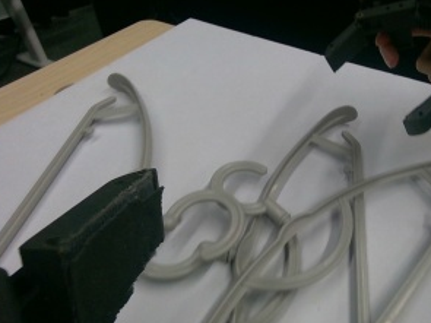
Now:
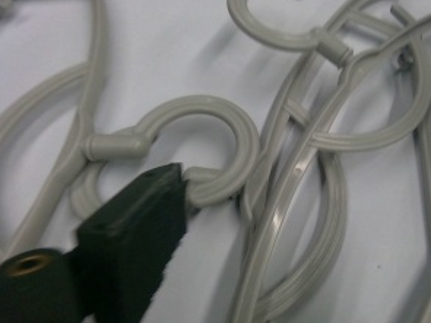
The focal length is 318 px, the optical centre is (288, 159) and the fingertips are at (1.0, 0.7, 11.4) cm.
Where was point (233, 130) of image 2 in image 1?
[229, 215]
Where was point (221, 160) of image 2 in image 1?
[217, 236]
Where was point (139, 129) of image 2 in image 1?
[171, 211]
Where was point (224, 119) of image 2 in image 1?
[224, 207]
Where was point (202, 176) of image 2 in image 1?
[207, 244]
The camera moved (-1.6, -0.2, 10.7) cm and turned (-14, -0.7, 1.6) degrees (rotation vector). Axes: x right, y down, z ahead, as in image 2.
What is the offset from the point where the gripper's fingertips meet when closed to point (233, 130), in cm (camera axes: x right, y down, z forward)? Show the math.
Same point in image 1: (229, 215)
Lens distortion: small
Without the rotation = (229, 215) rotated by (14, 0.7, -1.6) degrees = (234, 138)
Disparity in y = 138 − 130 = 8 px, too small to triangulate
Depth ≈ 17.6 cm
Right of the camera = (x − centre x) × depth ÷ focal length = (233 − 288) × 17.6 ÷ 318 = -3.0 cm
Down from the camera = (y − centre y) × depth ÷ focal length = (130 − 159) × 17.6 ÷ 318 = -1.6 cm
Offset = (right, down, depth) − fingertips = (-3.0, -1.6, 17.6) − (1.0, 0.7, 11.4) = (-4.0, -2.3, 6.2) cm
Between the fingers? no
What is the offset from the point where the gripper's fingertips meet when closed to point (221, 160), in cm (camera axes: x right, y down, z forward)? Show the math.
Same point in image 1: (217, 236)
Lens distortion: small
Without the rotation = (217, 236) rotated by (14, 0.7, -1.6) degrees = (224, 159)
Disparity in x = 224 − 221 = 3 px, too small to triangulate
Depth ≈ 17.8 cm
Right of the camera = (x − centre x) × depth ÷ focal length = (221 − 288) × 17.8 ÷ 318 = -3.8 cm
Down from the camera = (y − centre y) × depth ÷ focal length = (160 − 159) × 17.8 ÷ 318 = 0.1 cm
Offset = (right, down, depth) − fingertips = (-3.8, 0.1, 17.8) − (1.0, 0.7, 11.4) = (-4.8, -0.6, 6.4) cm
Between the fingers? no
